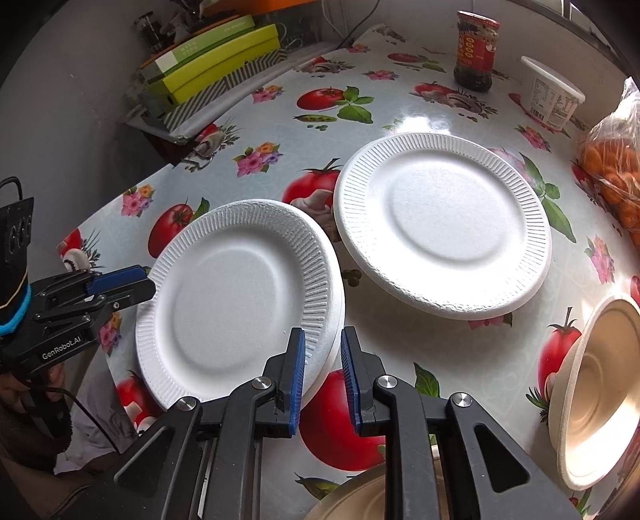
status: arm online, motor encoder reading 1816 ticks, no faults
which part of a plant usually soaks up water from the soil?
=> the roots usually soak up water from the soil.
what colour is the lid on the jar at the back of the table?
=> mostly red
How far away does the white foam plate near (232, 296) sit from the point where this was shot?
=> Around 16.7 centimetres.
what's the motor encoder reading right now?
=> the motor encoder is reading 1816 ticks.
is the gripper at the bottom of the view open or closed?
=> slightly open
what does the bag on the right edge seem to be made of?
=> it seems to be made of clear plastic.
